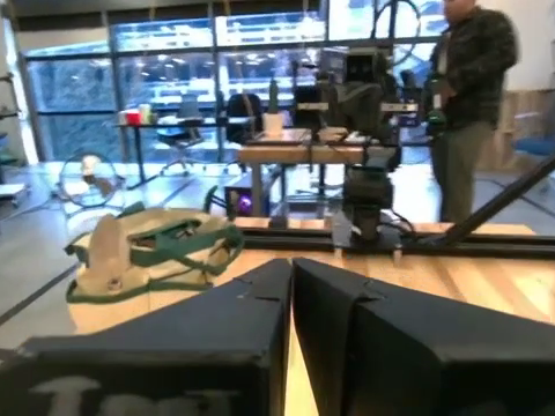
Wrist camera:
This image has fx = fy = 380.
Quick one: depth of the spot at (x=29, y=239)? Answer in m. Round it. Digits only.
2.93
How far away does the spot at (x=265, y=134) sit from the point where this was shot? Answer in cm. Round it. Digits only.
240
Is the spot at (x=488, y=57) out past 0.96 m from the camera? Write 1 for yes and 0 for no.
1
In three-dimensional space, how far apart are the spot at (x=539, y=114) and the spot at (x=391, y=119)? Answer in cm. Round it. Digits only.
434
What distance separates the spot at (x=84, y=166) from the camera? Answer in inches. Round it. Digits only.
139
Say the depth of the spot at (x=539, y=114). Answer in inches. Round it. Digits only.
157
